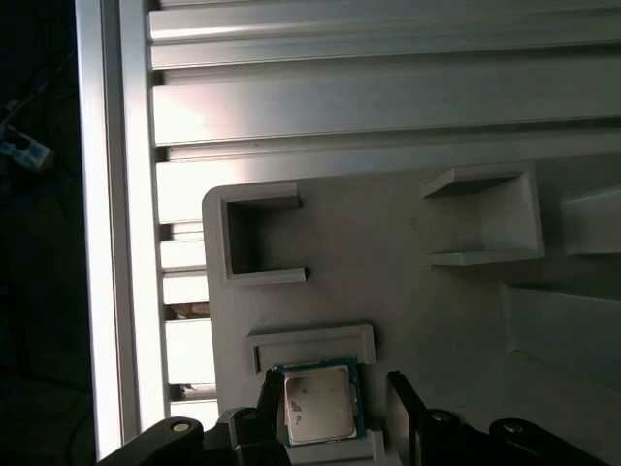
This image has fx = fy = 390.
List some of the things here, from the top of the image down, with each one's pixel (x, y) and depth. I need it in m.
1. white electrical connector: [28, 152]; 1.014 m
2. gray plastic tray: [366, 247]; 0.186 m
3. silver CPU chip: [319, 403]; 0.169 m

